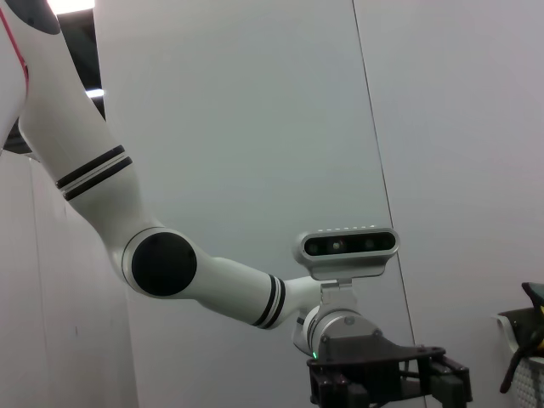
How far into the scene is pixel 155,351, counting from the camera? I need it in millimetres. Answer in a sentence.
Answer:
The depth of pixel 155,351 is 746 millimetres.
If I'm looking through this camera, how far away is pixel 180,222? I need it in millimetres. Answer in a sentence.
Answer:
Looking through the camera, pixel 180,222 is about 759 millimetres away.
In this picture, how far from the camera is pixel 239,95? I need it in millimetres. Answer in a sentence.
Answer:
Relative to the camera, pixel 239,95 sits at a depth of 765 millimetres.
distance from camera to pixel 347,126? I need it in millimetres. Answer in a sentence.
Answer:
The depth of pixel 347,126 is 761 millimetres.
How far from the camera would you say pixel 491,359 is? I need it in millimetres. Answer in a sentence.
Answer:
The camera sees pixel 491,359 at a depth of 730 millimetres.
